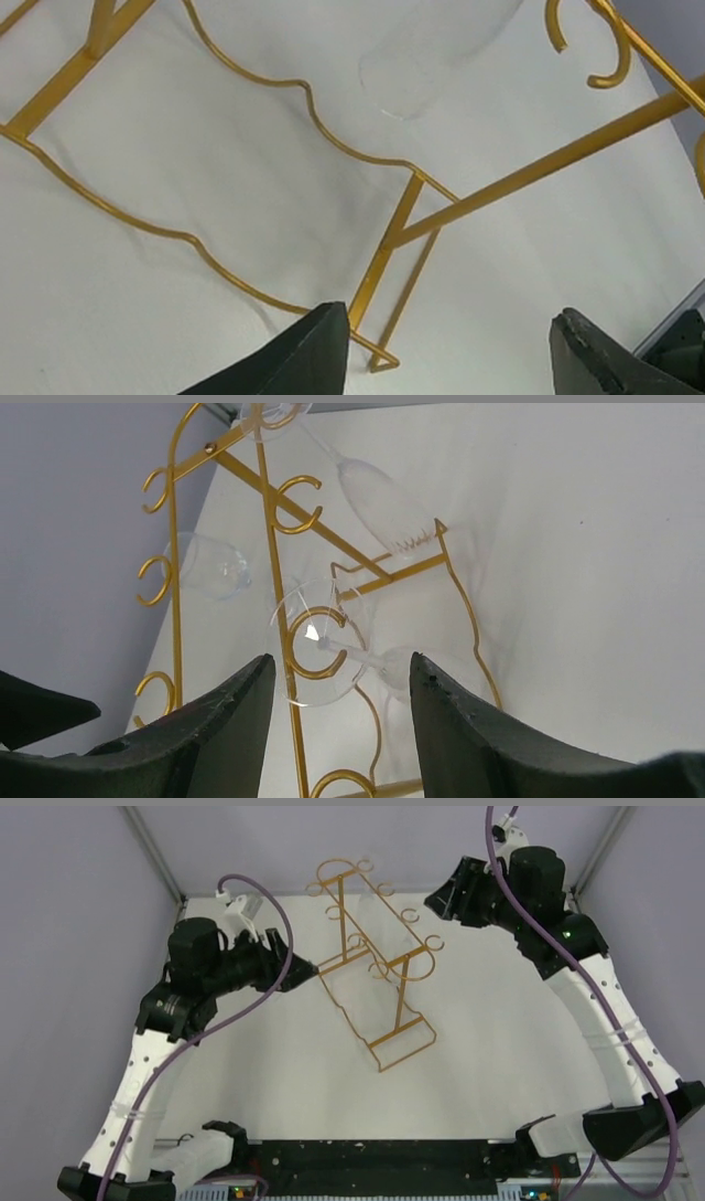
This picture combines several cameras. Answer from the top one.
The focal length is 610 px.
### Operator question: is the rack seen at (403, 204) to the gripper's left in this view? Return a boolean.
True

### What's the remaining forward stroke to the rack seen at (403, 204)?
253 millimeters

